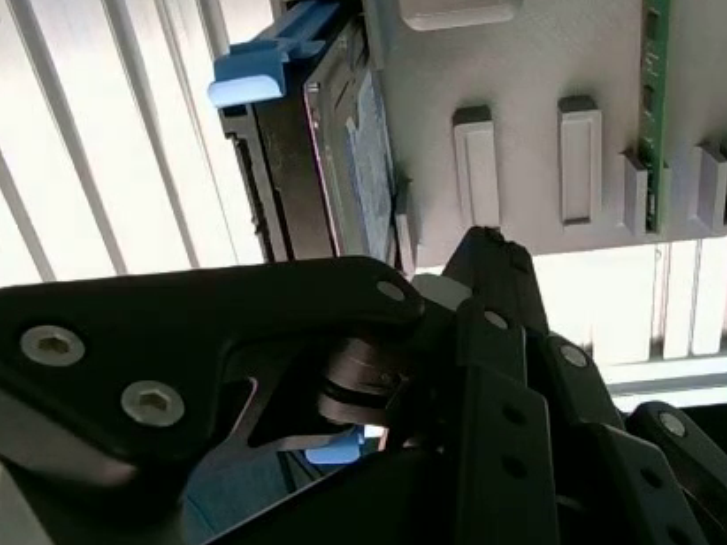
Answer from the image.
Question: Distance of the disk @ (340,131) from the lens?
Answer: 19.9 cm

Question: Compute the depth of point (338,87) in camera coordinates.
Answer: 20.4 cm

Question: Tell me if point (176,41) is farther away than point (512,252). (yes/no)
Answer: yes

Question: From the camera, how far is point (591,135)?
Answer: 30.4 cm

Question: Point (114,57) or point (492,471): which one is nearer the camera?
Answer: point (492,471)

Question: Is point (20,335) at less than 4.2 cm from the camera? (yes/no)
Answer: no

